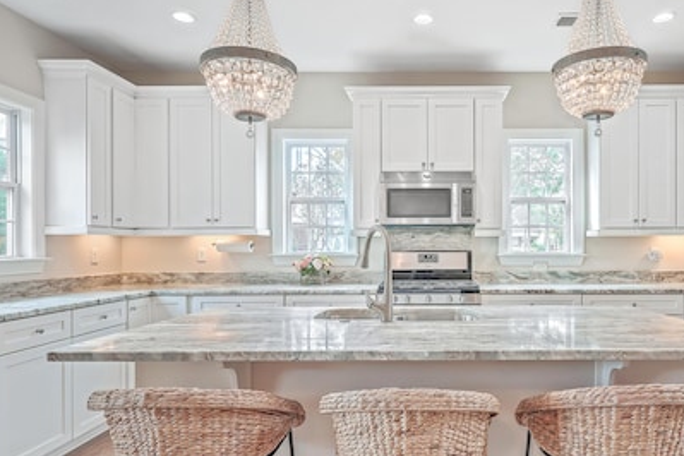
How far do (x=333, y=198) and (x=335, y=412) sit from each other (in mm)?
3342

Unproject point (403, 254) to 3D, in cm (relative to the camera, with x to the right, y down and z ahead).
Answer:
(55, 23, 421)

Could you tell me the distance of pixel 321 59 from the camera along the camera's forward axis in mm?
4254

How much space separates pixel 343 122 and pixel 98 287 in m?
2.45

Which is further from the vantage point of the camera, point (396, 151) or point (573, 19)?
point (396, 151)

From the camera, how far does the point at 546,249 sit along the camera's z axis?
4.23 metres

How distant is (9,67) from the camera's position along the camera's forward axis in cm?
371

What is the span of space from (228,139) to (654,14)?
3.36 metres

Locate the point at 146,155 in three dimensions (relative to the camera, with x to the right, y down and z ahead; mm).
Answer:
(-1585, -597, 4502)

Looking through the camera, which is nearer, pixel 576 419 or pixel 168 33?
pixel 576 419

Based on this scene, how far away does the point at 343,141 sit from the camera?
4.52m

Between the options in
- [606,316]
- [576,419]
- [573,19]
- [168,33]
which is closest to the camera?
[576,419]

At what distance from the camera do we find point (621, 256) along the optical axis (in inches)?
161

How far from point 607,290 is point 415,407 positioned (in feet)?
9.48

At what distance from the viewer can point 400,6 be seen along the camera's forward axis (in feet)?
10.6

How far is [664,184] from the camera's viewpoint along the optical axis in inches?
150

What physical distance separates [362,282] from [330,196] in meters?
0.84

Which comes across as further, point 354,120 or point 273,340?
point 354,120

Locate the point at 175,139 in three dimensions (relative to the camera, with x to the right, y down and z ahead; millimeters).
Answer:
(-1349, -730, 4484)

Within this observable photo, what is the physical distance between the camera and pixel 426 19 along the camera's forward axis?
339 centimetres

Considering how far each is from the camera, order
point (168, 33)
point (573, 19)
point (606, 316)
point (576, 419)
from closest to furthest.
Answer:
point (576, 419)
point (606, 316)
point (573, 19)
point (168, 33)

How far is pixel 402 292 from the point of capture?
12.7 feet

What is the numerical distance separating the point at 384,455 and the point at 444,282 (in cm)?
280
